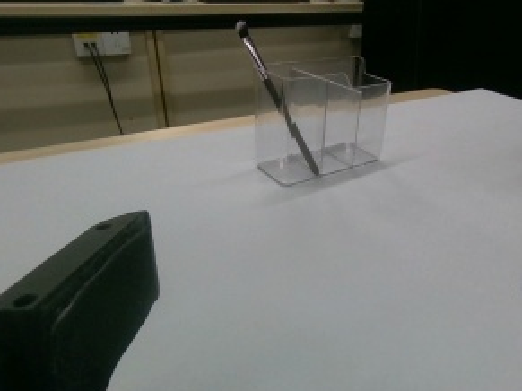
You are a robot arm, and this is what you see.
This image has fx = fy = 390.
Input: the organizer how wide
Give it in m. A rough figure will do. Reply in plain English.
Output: I'd say 0.13 m.
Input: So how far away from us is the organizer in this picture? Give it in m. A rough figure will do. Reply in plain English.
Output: 0.35 m.
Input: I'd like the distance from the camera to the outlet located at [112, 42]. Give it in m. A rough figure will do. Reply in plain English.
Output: The depth is 1.28 m.
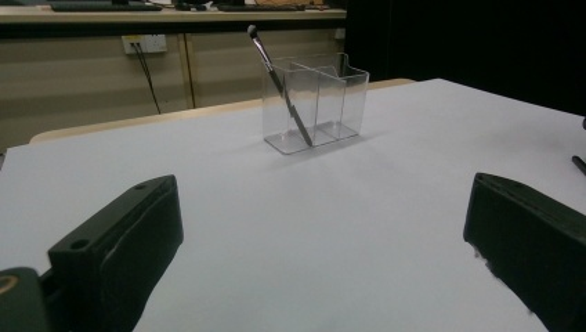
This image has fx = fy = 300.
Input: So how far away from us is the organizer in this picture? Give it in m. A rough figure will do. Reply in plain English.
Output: 0.34 m.
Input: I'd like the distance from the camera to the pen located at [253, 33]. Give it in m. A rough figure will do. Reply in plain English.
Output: The depth is 0.34 m.
